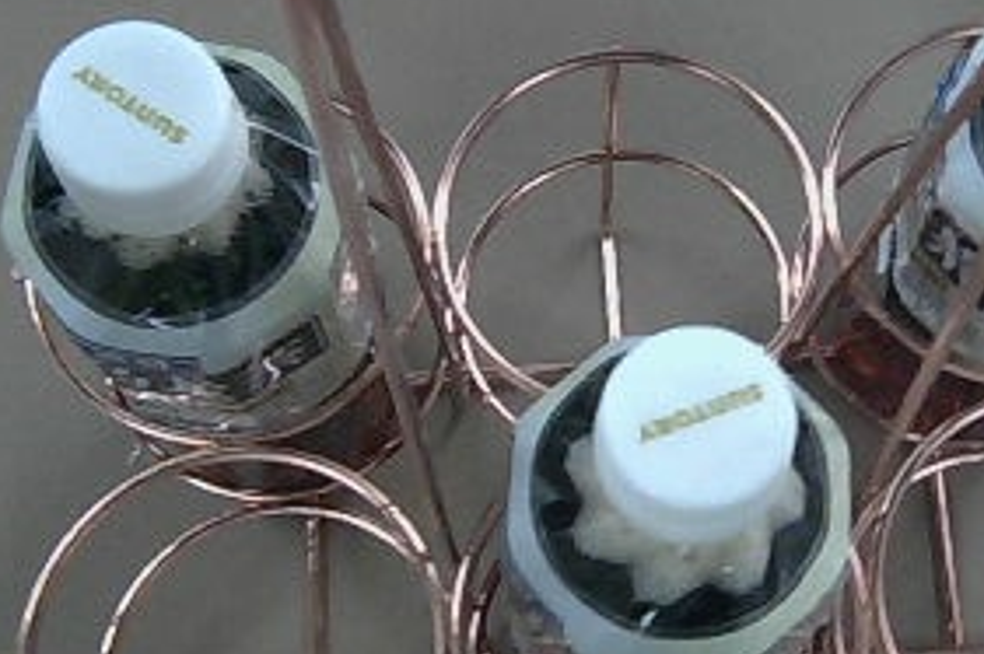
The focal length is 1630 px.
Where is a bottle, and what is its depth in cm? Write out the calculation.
Pixel: (169, 208)
Edge pixels: (26, 279), (328, 188)
Size in the image = sqrt((328 - 26)^2 + (279 - 188)^2) = 315 px
True size: about 5.7 cm
Depth = focal length * true size / size in the image = 1630 * 5.7 / 315 = 29.5 cm
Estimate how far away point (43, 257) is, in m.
0.292
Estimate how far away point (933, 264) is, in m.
0.371
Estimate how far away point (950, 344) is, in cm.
35.7
